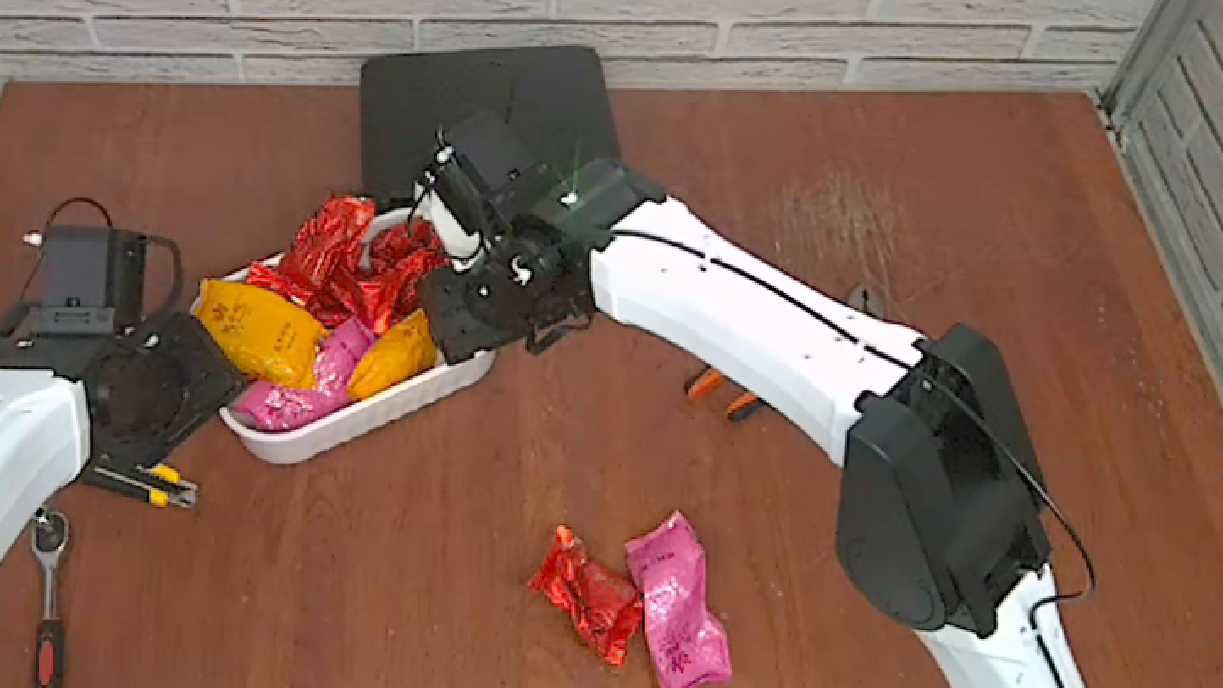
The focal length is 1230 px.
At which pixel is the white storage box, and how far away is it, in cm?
(278, 443), 94.1 cm
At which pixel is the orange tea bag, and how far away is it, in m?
(278, 344), 0.953 m
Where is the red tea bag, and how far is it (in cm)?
(595, 597), 87.1 cm
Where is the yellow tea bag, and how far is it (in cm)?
(403, 351), 97.2 cm
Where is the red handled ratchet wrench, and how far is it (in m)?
(49, 532), 0.919 m
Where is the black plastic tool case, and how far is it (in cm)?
(558, 100), 120.6 cm
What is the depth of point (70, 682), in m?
0.875
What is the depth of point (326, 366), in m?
0.984
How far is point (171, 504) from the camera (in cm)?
94.6
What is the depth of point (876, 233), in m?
1.124
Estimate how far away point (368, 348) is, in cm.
98.6
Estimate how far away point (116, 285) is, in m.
0.744
